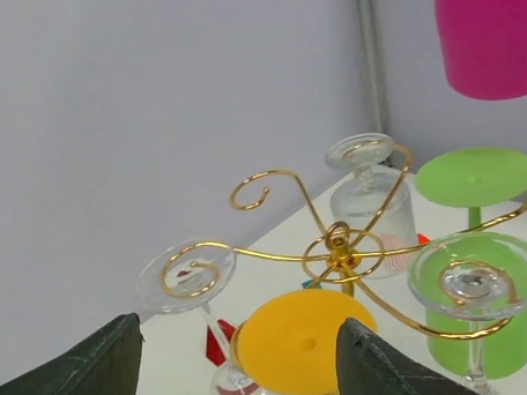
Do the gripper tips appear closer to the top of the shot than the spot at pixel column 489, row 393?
yes

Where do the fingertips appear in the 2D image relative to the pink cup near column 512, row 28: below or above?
below

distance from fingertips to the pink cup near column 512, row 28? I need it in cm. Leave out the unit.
24.5

